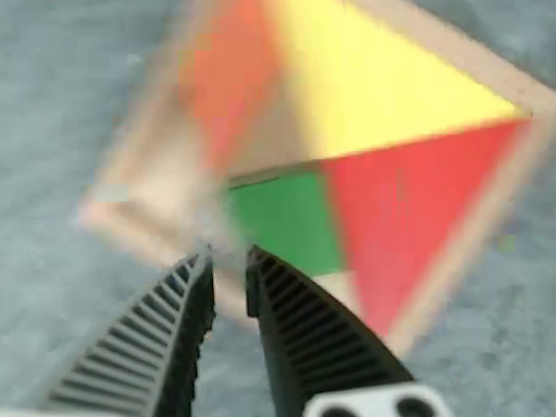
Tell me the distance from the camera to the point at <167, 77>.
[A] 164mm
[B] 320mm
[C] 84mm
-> A
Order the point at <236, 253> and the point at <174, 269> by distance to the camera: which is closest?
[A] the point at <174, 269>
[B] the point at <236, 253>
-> A
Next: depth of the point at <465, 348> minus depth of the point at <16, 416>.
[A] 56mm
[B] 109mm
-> B
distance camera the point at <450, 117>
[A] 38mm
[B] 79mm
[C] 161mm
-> C
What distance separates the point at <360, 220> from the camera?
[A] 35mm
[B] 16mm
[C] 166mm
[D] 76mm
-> C
